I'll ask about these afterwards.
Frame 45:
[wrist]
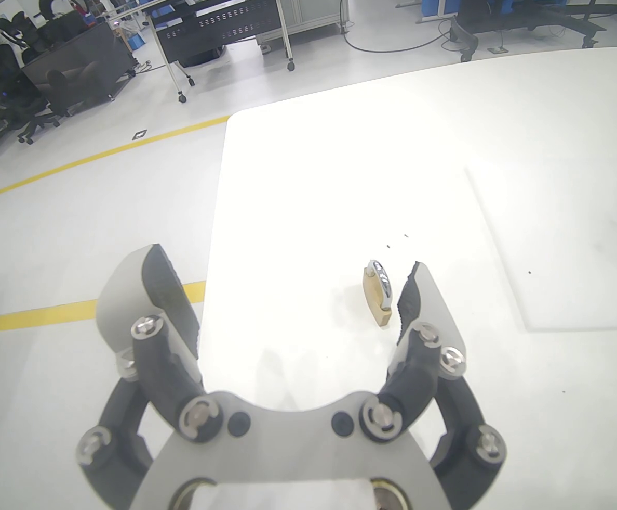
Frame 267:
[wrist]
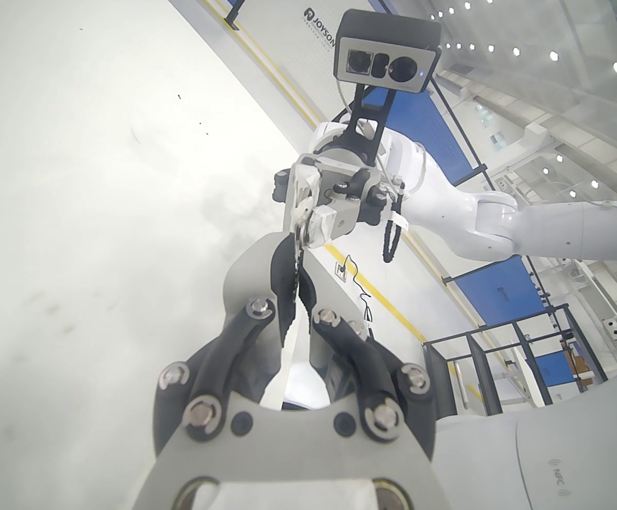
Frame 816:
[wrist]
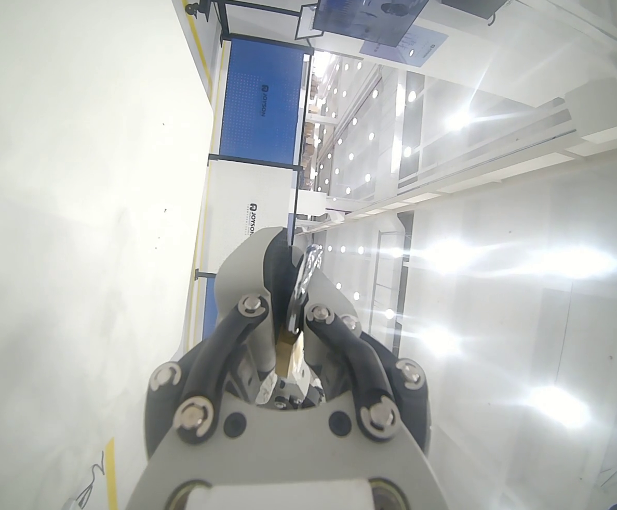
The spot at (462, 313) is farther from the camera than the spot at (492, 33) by 45.4 in.
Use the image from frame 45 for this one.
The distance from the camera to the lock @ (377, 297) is 8.2 in.
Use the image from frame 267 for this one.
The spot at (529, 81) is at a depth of 176.1 in.
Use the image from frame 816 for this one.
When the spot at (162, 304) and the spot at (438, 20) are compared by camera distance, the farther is the spot at (438, 20).
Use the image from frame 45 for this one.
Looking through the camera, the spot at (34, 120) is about 101.3 in away.
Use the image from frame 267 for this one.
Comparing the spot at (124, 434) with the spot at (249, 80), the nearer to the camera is the spot at (124, 434).
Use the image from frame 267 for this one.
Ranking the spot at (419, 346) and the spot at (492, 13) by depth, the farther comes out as the spot at (492, 13).
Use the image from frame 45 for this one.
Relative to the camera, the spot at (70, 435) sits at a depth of 32.1 in.
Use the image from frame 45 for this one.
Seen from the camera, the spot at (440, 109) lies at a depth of 14.9 in.
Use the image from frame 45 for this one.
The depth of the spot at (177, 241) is 51.5 in.
